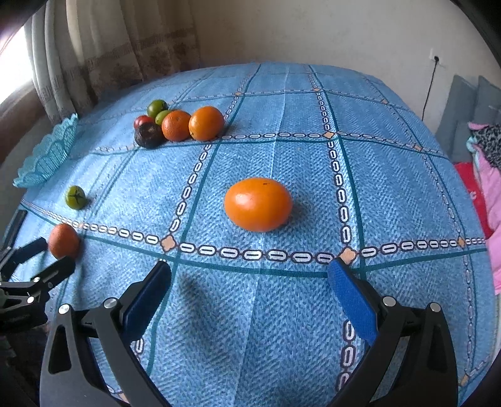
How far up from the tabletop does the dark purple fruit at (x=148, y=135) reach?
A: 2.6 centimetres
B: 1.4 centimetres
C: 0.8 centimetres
A
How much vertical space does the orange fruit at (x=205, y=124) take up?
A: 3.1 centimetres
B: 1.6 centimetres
A
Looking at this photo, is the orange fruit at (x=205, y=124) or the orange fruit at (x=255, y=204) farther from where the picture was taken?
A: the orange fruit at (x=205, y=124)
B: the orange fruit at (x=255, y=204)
A
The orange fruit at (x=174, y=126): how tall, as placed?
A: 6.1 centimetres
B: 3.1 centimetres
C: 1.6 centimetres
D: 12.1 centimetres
B
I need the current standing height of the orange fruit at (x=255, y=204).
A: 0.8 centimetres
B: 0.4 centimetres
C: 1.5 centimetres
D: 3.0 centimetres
D
